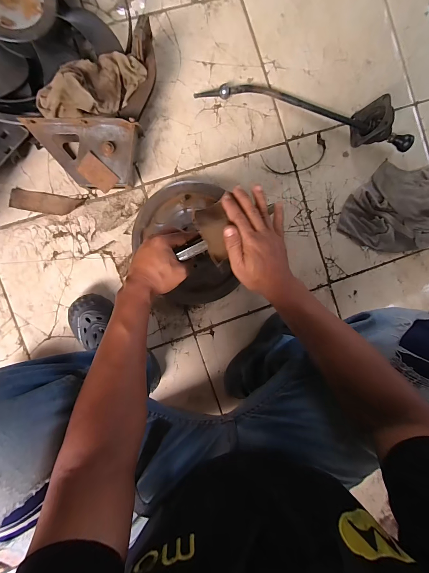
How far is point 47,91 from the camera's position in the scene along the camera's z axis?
550 millimetres

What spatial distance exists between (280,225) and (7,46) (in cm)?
68.1

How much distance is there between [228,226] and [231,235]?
15mm

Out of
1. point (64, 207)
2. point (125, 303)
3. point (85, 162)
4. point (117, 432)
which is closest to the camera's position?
point (117, 432)

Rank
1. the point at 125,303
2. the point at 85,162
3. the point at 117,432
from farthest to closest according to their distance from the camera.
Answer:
the point at 85,162, the point at 125,303, the point at 117,432

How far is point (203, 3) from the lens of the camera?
26.99 inches

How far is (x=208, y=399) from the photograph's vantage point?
2.311 ft

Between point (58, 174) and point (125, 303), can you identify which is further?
point (58, 174)

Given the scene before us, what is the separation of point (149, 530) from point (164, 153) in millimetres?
736

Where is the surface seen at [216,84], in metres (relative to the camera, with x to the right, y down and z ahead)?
(0.005, -0.520, 0.702)

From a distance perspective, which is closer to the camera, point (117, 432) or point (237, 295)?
point (117, 432)

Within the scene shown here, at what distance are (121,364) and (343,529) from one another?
0.262 metres

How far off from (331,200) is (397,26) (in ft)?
1.674

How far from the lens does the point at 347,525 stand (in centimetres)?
22.6

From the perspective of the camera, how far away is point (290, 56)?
71.7 cm

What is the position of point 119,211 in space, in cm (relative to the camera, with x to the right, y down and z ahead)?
(-24.1, -19.1, 69.2)

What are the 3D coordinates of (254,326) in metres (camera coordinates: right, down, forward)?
(0.108, 0.107, 0.726)

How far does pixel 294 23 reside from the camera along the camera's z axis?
28.21 inches

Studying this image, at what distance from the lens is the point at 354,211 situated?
750 millimetres

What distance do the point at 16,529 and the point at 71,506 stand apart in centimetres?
7.5

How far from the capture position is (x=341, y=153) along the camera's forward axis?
74.8 centimetres

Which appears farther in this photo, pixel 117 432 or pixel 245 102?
pixel 245 102

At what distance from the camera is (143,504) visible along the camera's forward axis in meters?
0.334
